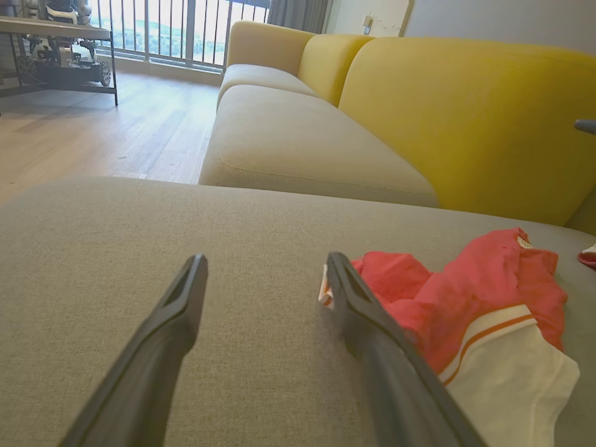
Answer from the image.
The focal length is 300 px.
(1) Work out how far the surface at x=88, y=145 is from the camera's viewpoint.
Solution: 1361 millimeters
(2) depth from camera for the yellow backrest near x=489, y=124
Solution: 709 millimeters
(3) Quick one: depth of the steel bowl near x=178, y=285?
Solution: not in this picture
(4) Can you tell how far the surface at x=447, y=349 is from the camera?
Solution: 208 millimeters
